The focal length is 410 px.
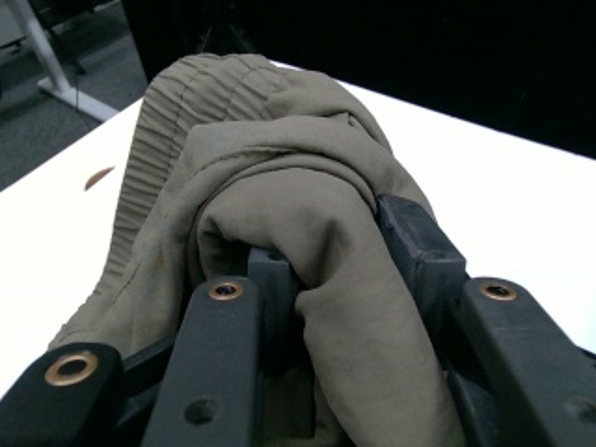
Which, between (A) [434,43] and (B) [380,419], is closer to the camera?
(B) [380,419]

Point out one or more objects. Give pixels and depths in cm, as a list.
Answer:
- cloth (325, 252): 8.4 cm

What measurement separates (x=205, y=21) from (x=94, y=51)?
2.629 ft

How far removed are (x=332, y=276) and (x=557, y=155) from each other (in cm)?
40.5

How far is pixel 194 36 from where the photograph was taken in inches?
51.13

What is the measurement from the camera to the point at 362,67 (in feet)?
3.824

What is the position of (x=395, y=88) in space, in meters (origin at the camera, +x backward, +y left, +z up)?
(-1.148, -0.281, 0.387)

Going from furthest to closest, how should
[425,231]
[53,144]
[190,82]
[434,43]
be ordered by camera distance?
[53,144] > [434,43] > [190,82] > [425,231]

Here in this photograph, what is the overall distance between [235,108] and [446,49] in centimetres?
102.0

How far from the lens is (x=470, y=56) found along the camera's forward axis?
0.972 metres

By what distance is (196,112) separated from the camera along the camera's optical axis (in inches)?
5.87

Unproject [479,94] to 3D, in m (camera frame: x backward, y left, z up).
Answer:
(-1.019, -0.466, 0.332)

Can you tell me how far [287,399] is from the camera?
0.289 ft

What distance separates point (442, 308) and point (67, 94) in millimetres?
1795

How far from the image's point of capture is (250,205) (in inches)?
3.54

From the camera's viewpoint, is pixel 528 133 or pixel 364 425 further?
pixel 528 133

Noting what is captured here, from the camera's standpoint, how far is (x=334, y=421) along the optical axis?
7.9 cm

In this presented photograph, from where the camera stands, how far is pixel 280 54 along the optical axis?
1.296m
